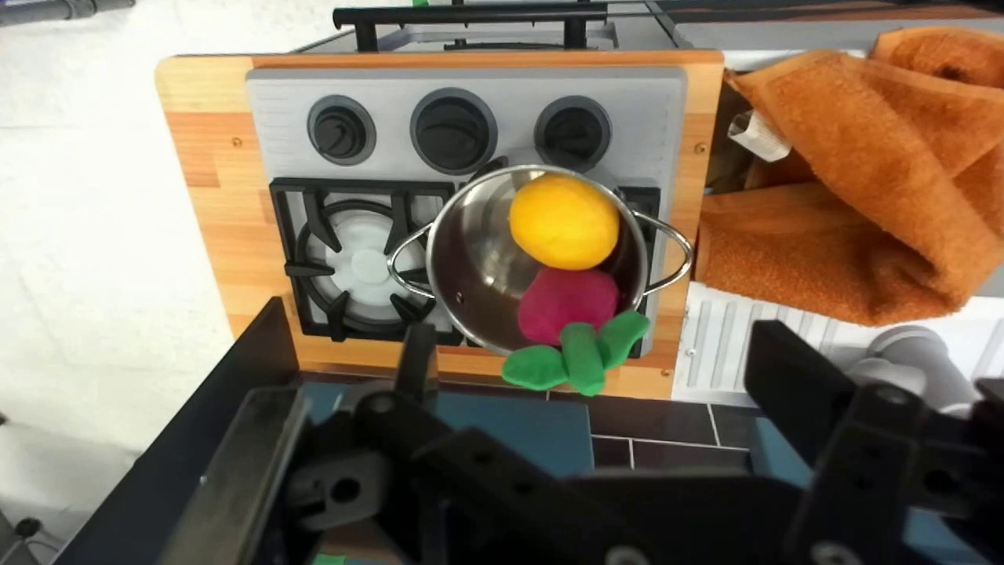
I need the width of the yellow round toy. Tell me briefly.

In reality, the yellow round toy is 6.2cm wide.

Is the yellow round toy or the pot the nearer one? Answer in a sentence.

Between the yellow round toy and the pot, the one closer to the camera is the yellow round toy.

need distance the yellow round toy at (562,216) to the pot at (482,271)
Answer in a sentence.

Going straight from the yellow round toy at (562,216) to the pot at (482,271) covers 9.4cm.

